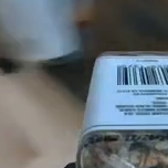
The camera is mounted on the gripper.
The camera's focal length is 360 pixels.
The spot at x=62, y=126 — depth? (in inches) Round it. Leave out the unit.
14
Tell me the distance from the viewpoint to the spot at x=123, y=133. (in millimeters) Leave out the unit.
81
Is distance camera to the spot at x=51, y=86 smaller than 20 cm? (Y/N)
N
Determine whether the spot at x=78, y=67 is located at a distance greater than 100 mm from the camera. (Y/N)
Y
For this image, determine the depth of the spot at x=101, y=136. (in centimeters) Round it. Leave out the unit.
8
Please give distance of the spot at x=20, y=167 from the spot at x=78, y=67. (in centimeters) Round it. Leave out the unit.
14
